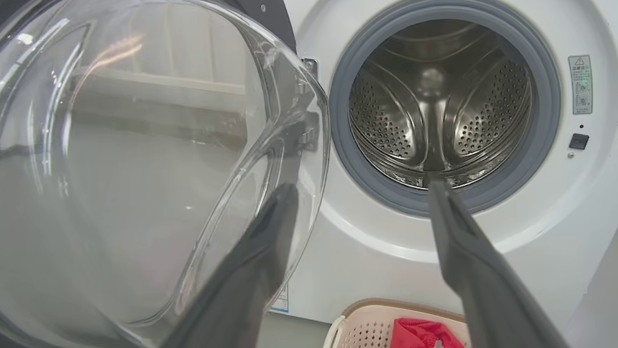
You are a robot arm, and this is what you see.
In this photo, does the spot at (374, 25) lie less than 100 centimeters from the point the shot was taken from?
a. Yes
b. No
a. Yes
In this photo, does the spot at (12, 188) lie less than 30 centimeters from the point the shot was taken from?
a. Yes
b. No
a. Yes
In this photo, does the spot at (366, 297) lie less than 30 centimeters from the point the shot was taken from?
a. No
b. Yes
a. No
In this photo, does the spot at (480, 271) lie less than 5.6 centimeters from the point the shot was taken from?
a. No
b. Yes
a. No
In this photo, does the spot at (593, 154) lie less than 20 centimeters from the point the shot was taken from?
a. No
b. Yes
a. No
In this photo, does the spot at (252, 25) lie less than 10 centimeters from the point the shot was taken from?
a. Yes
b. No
b. No
